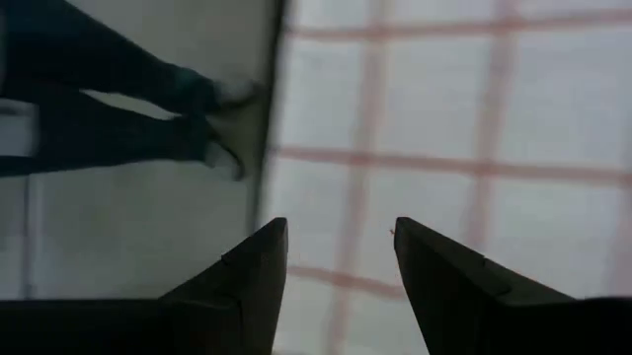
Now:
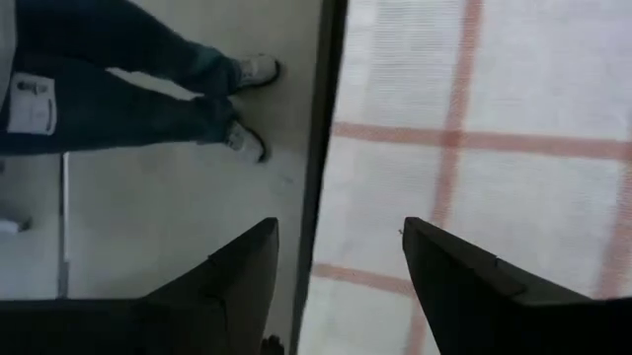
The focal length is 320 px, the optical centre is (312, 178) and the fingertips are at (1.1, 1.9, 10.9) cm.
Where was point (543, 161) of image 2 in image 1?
[421, 175]
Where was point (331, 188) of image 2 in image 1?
[277, 199]
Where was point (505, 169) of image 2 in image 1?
[397, 181]
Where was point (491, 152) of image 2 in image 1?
[387, 169]
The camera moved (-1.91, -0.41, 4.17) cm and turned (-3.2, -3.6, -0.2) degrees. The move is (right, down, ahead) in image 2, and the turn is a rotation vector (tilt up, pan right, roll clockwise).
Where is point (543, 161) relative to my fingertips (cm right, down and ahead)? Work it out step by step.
Same point in image 1: (421, 175)
Lens distortion: small
Without the rotation = (421, 175) rotated by (3.2, 3.6, 0.2) degrees = (444, 157)
Disparity in x = 444 - 543 = -99 px
Pixels from centre = 444 - 312 = 132 px
Depth = (focal length * move right - pixels from centre * move ahead) / disparity = (320 * (-1.91) - 132 * 4.17) / (-99) = (-611.2 - 550.44) / (-99) = -1161.64 / (-99) = 11.7 cm
Right of the camera = (x - centre x) * depth / focal length = (543 - 312) * 11.7 / 320 = 8.4 cm
Down from the camera = (y - centre y) * depth / focal length = (161 - 178) * 11.7 / 320 = -0.6 cm
From the fingertips = (right, down, depth) - fingertips = (8.4, -0.6, 11.7) - (1.1, 1.9, 10.9) = (7.3, -2.5, 0.8) cm
Would the fingertips close on that exact spot? no
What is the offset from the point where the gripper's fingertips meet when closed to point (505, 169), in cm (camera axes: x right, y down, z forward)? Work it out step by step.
Same point in image 1: (397, 181)
Lens distortion: small
Without the rotation = (397, 181) rotated by (3.2, 3.6, 0.2) degrees = (419, 163)
Disparity in x = 419 - 505 = -86 px
Pixels from centre = 419 - 312 = 107 px
Depth = (focal length * move right - pixels from centre * move ahead) / disparity = (320 * (-1.91) - 107 * 4.17) / (-86) = (-611.2 - 446.19) / (-86) = -1057.39 / (-86) = 12.3 cm
Right of the camera = (x - centre x) * depth / focal length = (505 - 312) * 12.3 / 320 = 7.4 cm
Down from the camera = (y - centre y) * depth / focal length = (169 - 178) * 12.3 / 320 = -0.3 cm
From the fingertips = (right, down, depth) - fingertips = (7.4, -0.3, 12.3) - (1.1, 1.9, 10.9) = (6.3, -2.2, 1.4) cm
Would the fingertips close on that exact spot? no
